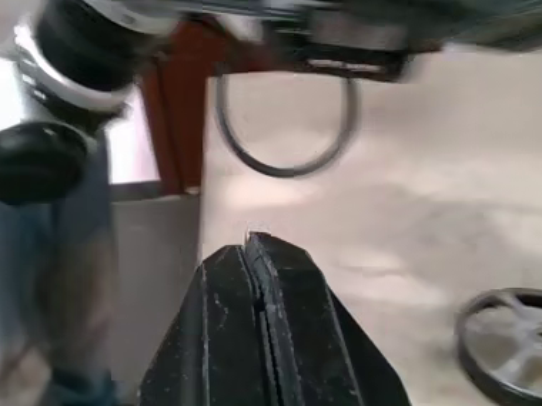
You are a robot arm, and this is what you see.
Prompt: the point at <293, 392> or the point at <42, 13> nearer to camera
Response: The point at <293, 392> is closest.

Prompt: How much further from the lens than the point at <504, 316> is the point at <365, 275>?
Response: Around 5 centimeters deeper.

Prompt: Give me the direct distance from the point at <435, 331> to the point at <293, 392>.
Response: 29 centimeters or so.

Prompt: Does the point at <117, 69> or the point at <60, 294> sit farther from the camera?
Response: The point at <60, 294> is further away.

Prompt: What's the distance from my viewpoint to the point at <435, 331>?
Response: 34 centimeters.

